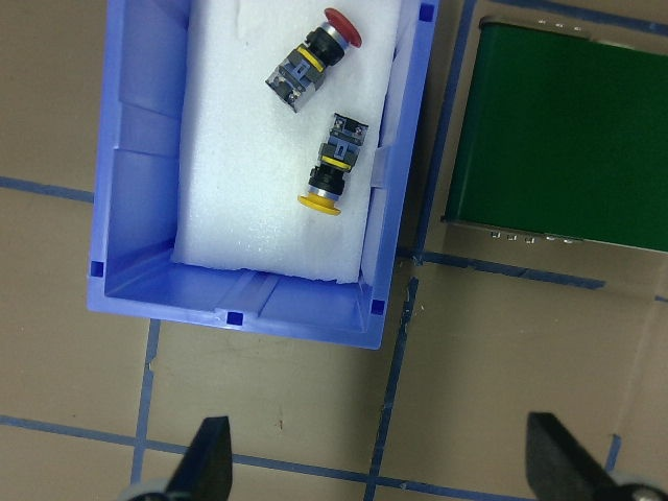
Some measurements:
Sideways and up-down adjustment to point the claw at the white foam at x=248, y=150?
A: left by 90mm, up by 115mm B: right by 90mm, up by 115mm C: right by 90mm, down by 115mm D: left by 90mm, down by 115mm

A

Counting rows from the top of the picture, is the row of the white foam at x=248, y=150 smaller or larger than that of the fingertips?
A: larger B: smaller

B

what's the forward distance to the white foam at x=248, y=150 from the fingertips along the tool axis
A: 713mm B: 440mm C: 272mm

C

